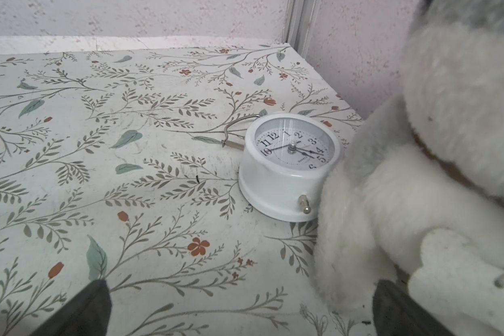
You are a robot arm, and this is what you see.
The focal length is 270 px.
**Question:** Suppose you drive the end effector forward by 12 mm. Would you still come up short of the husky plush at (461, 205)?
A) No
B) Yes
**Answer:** B)

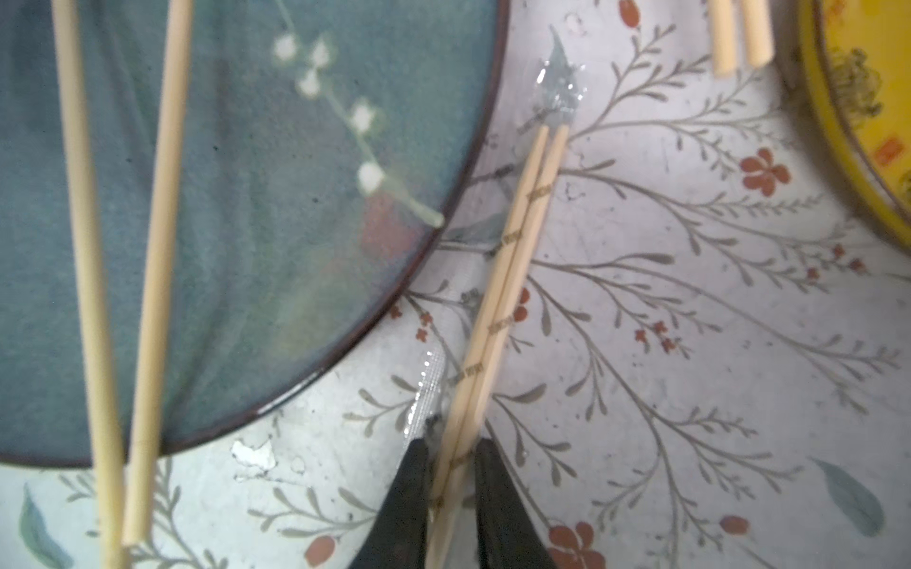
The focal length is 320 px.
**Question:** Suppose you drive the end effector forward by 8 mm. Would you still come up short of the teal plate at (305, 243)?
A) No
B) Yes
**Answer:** B)

